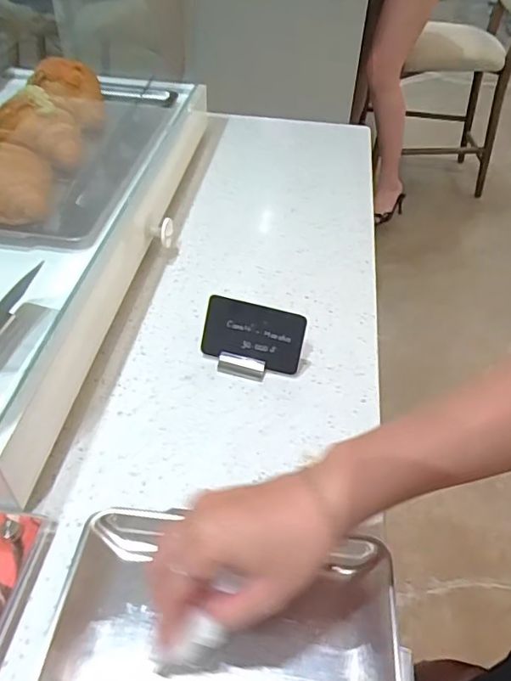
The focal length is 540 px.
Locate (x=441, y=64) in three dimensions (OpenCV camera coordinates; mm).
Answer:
(554, -821, 1612)

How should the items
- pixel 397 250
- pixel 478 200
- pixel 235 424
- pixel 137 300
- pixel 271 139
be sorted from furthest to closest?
pixel 478 200 > pixel 397 250 > pixel 271 139 > pixel 137 300 > pixel 235 424

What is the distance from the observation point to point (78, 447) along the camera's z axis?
413 mm

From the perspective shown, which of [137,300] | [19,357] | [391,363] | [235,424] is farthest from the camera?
[391,363]

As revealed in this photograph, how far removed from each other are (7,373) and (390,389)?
1140 millimetres

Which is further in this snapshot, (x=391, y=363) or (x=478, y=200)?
(x=478, y=200)

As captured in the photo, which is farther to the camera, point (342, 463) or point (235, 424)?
point (235, 424)

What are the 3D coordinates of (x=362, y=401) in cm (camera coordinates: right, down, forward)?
(9.0, 5.1, 45.3)

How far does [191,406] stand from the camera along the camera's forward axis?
44.5 cm

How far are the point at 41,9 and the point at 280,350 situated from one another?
168.8 centimetres

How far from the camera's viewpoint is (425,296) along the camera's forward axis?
162.4cm

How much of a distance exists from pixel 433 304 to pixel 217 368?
126.8cm

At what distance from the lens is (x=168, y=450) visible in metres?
0.414

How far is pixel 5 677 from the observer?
11.94 inches

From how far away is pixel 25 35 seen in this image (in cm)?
170.3

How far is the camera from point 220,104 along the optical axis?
2035 mm

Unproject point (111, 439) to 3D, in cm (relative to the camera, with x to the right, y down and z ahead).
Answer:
(-11.1, 7.6, 41.8)

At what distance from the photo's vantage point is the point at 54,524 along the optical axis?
1.214ft

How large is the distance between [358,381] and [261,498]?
0.680ft

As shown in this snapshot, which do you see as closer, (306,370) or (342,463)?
(342,463)

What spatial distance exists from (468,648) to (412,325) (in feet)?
2.644

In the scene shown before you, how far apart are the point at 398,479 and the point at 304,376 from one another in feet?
0.635

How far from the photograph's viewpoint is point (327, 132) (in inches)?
31.08
